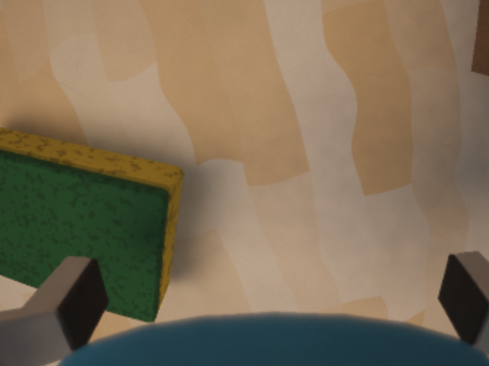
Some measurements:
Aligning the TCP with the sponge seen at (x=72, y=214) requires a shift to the left.
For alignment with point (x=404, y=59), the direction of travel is right.
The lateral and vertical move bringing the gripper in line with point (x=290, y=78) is 1 cm right and 5 cm up.
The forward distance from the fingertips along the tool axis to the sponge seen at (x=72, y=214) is 2 cm.
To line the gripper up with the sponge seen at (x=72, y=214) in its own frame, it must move 1 cm up.
